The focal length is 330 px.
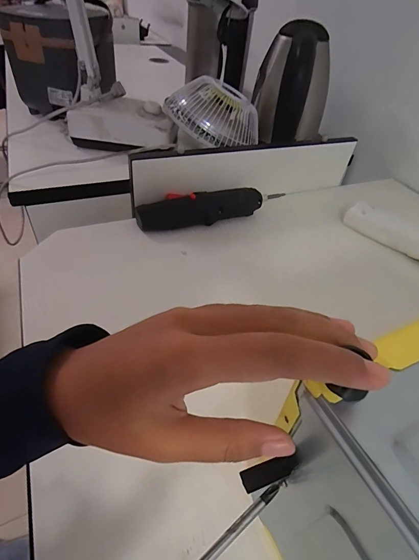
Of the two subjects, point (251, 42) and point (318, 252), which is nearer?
point (318, 252)

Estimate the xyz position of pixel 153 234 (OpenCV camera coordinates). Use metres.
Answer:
(-0.080, -0.066, 0.471)

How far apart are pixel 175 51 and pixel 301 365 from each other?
1.77 m

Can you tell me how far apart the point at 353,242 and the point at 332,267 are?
6.1 cm

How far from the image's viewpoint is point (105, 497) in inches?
9.11

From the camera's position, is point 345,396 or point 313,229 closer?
point 345,396

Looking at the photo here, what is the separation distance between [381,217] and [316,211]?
0.314ft

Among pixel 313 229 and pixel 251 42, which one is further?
pixel 251 42

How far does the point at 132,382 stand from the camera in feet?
0.42

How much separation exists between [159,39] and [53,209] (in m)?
1.51

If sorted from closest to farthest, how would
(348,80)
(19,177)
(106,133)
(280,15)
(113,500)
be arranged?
(113,500) < (19,177) < (106,133) < (280,15) < (348,80)

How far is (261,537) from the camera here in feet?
0.71

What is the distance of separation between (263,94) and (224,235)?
0.35 m

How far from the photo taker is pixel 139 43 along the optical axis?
1.60 meters

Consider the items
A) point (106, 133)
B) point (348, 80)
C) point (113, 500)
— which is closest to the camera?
point (113, 500)

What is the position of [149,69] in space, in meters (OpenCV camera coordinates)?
(-0.241, -0.842, 1.317)

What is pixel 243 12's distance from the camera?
0.53m

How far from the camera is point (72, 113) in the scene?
60.9cm

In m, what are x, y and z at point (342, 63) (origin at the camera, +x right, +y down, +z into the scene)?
(0.371, -0.602, 0.916)

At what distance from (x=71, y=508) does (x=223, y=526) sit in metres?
0.10

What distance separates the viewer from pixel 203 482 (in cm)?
24.1

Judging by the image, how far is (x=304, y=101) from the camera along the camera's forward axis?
613 mm

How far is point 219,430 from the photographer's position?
0.440 feet
